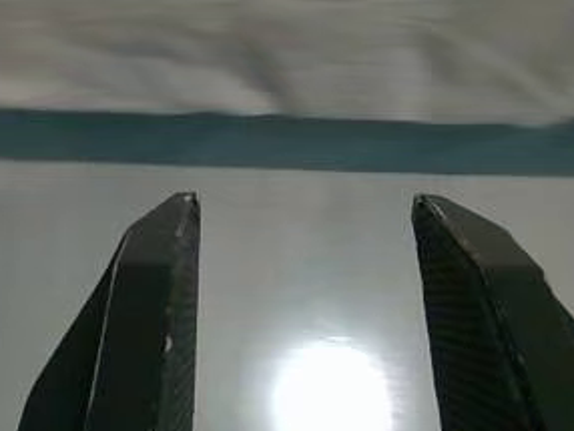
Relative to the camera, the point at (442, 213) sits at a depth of 10.4 centimeters.
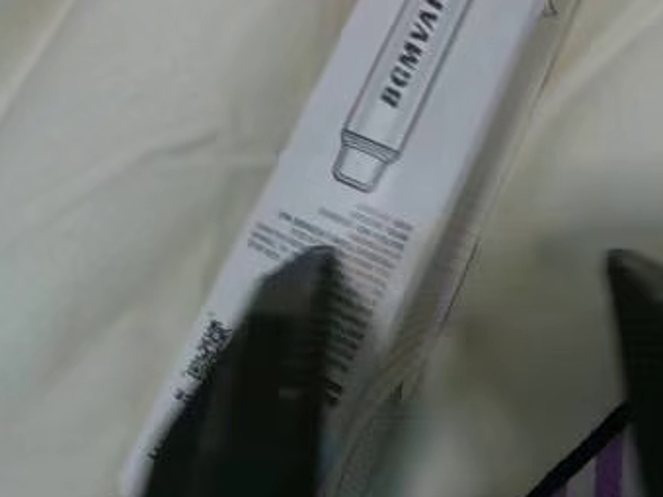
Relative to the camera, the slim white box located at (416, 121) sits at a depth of 11.4 centimeters.
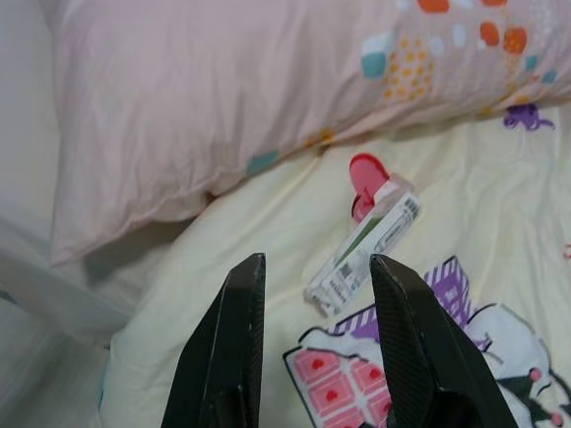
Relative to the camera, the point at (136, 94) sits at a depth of 27.6 centimeters.
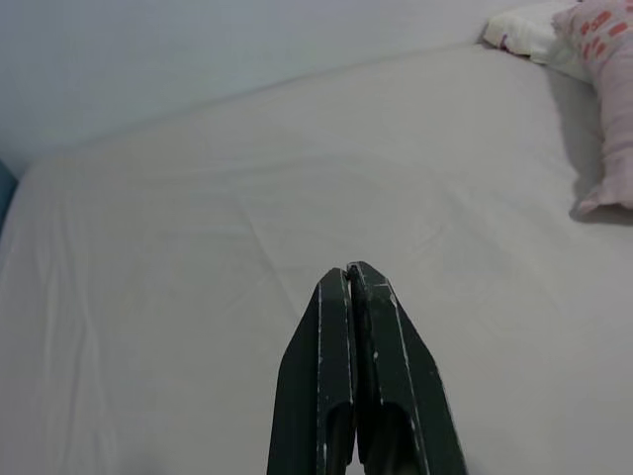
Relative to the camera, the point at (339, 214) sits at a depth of 53.6 centimeters.
